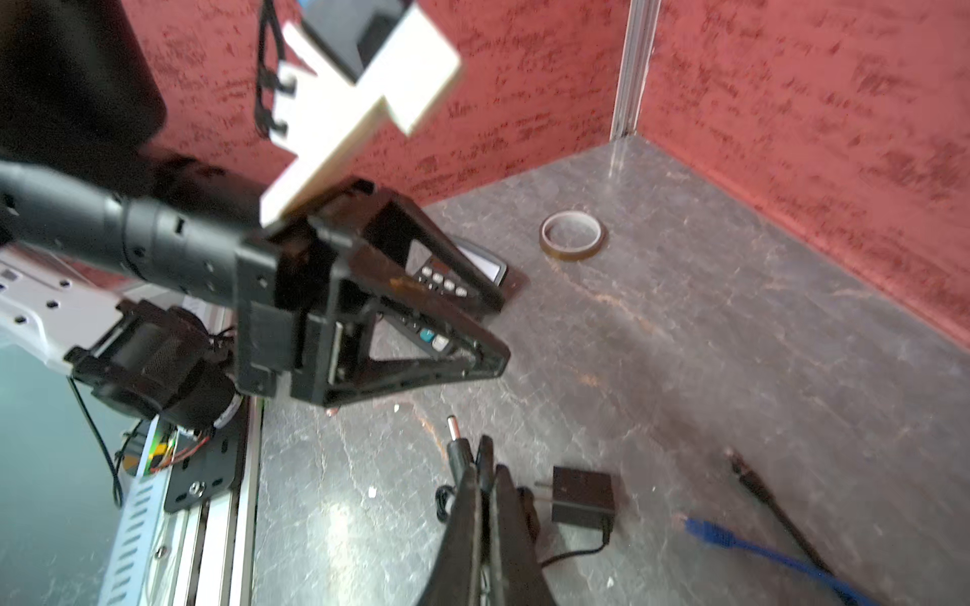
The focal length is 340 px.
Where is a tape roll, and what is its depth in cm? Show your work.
Position in the image: (567, 253)
Edges: (539, 235), (604, 235)
Span in pixels = 604 - 539 = 65 px
Physical span ≈ 9.2 cm
Depth = focal length × physical span / span in pixels = 340 × 9.2 / 65 = 48.1 cm
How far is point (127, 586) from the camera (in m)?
0.305
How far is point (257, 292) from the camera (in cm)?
11.4
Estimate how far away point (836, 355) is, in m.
0.353
